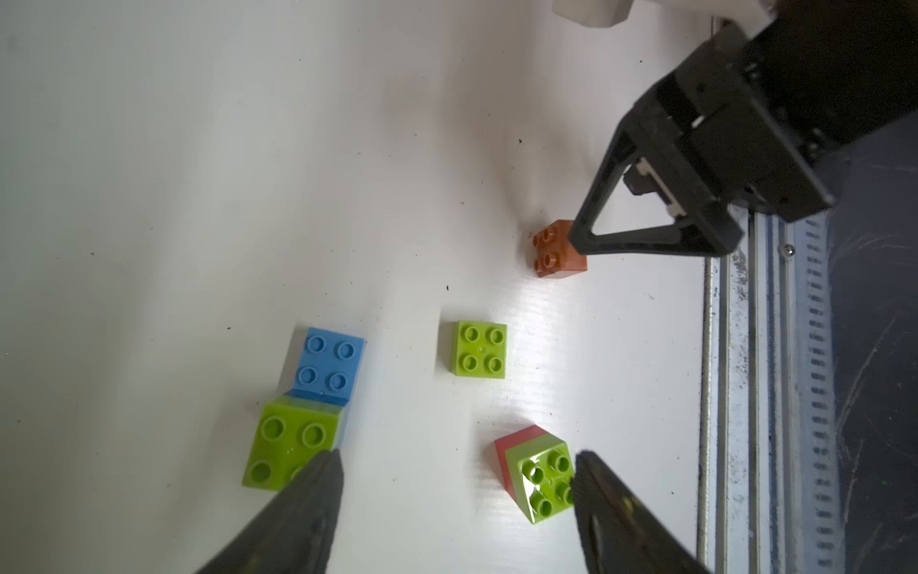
In the gripper's forward direction, the gap from the tips to the blue brick located at (328, 363) measures 8 cm.
To be level with the lime square brick located at (294, 442), the gripper must still advance 3 cm.
